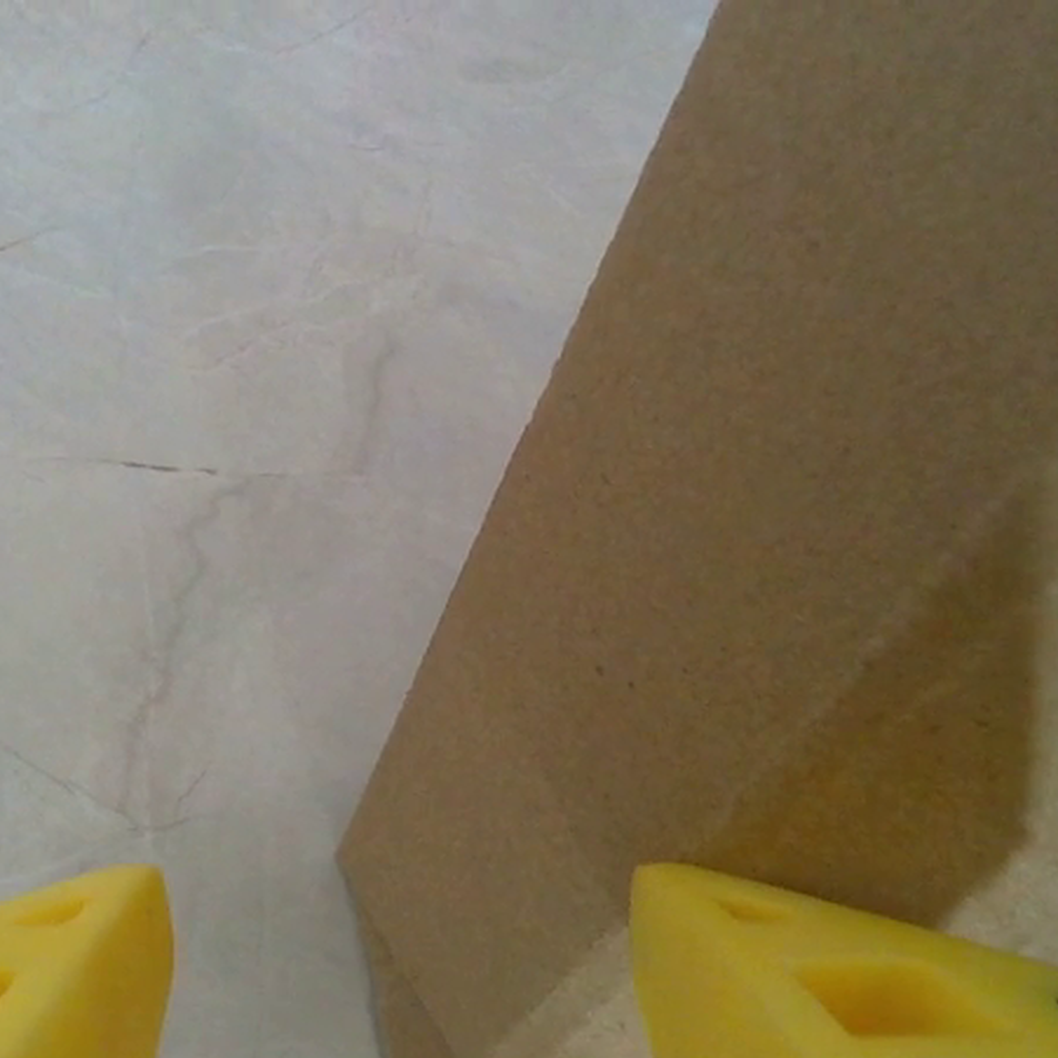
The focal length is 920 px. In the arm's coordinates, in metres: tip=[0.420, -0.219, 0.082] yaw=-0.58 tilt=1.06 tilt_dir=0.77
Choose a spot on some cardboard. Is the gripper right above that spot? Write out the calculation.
Cardboard: at (801, 615)
Going straight down, the gripper lands at: (257, 992)
Offset right in the image ≈ 0.017 m
Offset up in the image ≈ 0.015 m
Image right, in the arm's axes = (cos(yaw), sin(yaw)) = (cos(-0.58), sin(-0.58)) = (0.836, -0.548)
Image up, in the arm's axes = (-sin(yaw), cos(yaw)) = (0.548, 0.836)
Move = offset right · image right + offset up · image up = 0.017 · (0.836, -0.548) + 0.015 · (0.548, 0.836) = (0.022, 0.003) m
New position = tip + move = (0.420, -0.219) + (0.022, 0.003) = (0.442, -0.216) m
Distance to move = √(0.022² + 0.003²) = 0.022 m
Lined up (within 0.02 m)? 0.022 ≥ 0.02, so no
